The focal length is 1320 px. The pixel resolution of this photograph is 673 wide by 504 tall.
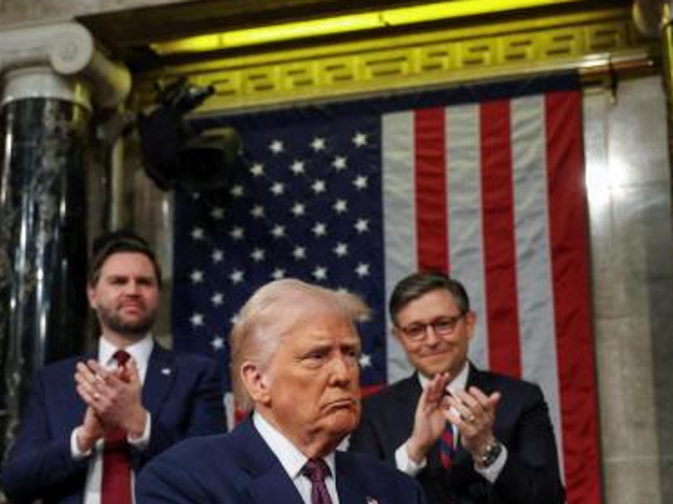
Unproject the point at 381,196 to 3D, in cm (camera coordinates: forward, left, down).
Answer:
(731, -25, -31)

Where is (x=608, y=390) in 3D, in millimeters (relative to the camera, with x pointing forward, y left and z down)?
(6783, -1411, 720)

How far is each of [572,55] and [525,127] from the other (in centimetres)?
53

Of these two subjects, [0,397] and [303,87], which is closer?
[0,397]

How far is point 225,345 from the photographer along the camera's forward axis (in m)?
7.28

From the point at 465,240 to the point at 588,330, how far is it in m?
0.84

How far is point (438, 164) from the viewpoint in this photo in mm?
7252

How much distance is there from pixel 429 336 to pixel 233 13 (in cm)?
344

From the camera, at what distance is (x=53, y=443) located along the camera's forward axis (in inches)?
174

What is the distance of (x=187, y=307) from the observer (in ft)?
24.4

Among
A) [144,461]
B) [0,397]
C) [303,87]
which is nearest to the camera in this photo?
[144,461]

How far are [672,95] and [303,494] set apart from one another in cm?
393

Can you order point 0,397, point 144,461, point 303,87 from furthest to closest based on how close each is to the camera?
point 303,87, point 0,397, point 144,461

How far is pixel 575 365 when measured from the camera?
22.1 feet

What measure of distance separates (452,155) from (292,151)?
94 centimetres

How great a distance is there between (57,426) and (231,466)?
2122 millimetres

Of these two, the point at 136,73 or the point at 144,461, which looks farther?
the point at 136,73

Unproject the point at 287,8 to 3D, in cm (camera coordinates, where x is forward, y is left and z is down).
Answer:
(718, 27, -133)

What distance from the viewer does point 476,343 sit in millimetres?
6897

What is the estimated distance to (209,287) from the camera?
24.5ft

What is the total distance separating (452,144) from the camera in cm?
726

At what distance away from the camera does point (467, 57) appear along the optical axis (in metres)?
7.50
